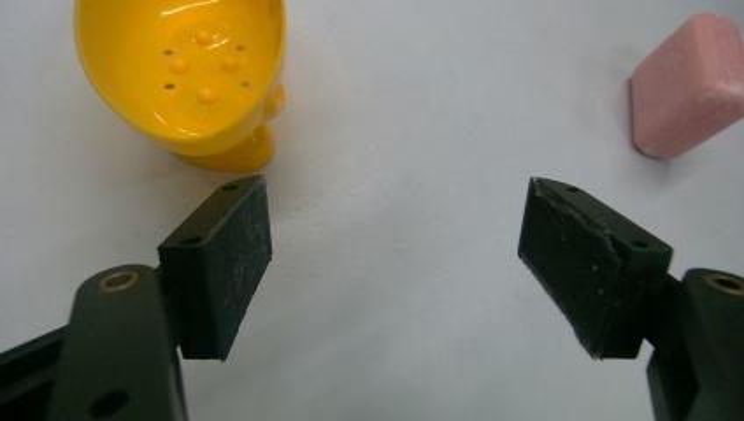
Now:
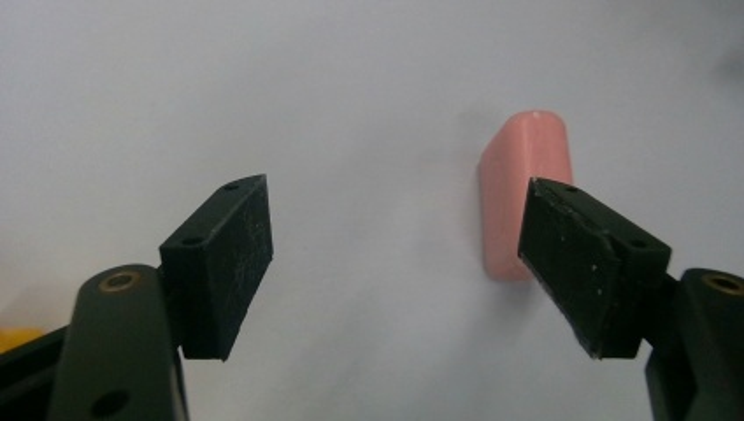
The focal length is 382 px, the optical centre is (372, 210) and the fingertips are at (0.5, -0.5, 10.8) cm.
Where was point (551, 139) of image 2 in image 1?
[729, 37]
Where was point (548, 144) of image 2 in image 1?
[726, 36]
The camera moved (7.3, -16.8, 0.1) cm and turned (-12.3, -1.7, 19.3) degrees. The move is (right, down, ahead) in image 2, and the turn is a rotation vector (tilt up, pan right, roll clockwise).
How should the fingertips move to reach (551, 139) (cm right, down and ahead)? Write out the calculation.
Match in image 1: (729, 37)
Lens distortion: small
Corrected for the turn = (729, 37) rotated by (12.3, 1.7, -19.3) degrees = (708, -223)
Parallax in y = -223 - 139 = -362 px
Pixels from centre = -223 - 210 = -433 px
Depth = (focal length * move down - pixels from centre * move ahead) / parallax = (382 * (-16.8) - (-433) * 0.1) / (-362) = (-6417.6 - (-43.3)) / (-362) = -6374.3 / (-362) = 17.6 cm
Right of the camera = (x - centre x) * depth / focal length = (551 - 372) * 17.6 / 382 = 8.2 cm
Down from the camera = (y - centre y) * depth / focal length = (139 - 210) * 17.6 / 382 = -3.3 cm
From the fingertips = (right, down, depth) - fingertips = (8.2, -3.3, 17.6) - (0.5, -0.5, 10.8) = (7.7, -2.8, 6.8) cm
Would the fingertips close on that exact spot? no
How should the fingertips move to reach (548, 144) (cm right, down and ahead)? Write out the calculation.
Match in image 1: (726, 36)
Lens distortion: small
Corrected for the turn = (726, 36) rotated by (12.3, 1.7, -19.3) degrees = (704, -223)
Parallax in y = -223 - 144 = -367 px
Pixels from centre = -223 - 210 = -433 px
Depth = (focal length * move down - pixels from centre * move ahead) / parallax = (382 * (-16.8) - (-433) * 0.1) / (-367) = (-6417.6 - (-43.3)) / (-367) = -6374.3 / (-367) = 17.4 cm
Right of the camera = (x - centre x) * depth / focal length = (548 - 372) * 17.4 / 382 = 8.0 cm
Down from the camera = (y - centre y) * depth / focal length = (144 - 210) * 17.4 / 382 = -3.0 cm
From the fingertips = (right, down, depth) - fingertips = (8.0, -3.0, 17.4) - (0.5, -0.5, 10.8) = (7.5, -2.5, 6.6) cm
Would the fingertips close on that exact spot? no
